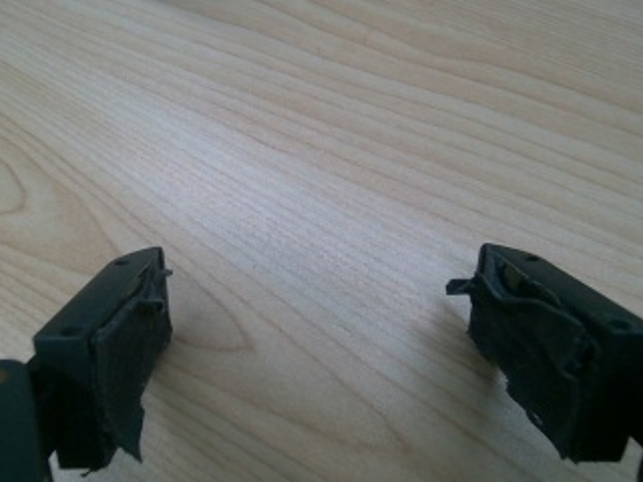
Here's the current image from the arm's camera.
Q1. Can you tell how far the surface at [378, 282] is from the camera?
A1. 4.4 inches.

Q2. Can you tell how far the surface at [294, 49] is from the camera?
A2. 6.1 inches.

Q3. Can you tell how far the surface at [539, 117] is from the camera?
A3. 5.7 inches.

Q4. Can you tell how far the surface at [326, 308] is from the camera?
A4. 4.2 inches.

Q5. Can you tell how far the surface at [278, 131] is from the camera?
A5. 5.3 inches.

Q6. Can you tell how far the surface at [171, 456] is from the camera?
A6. 3.5 inches.

